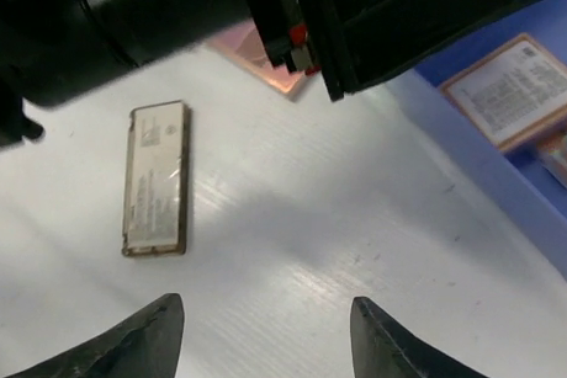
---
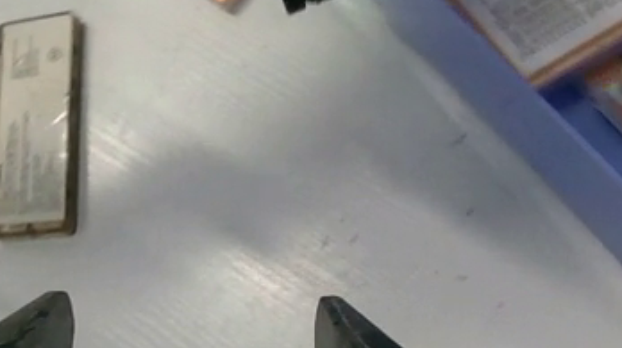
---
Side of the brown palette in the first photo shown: left.
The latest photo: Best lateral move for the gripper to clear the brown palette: right.
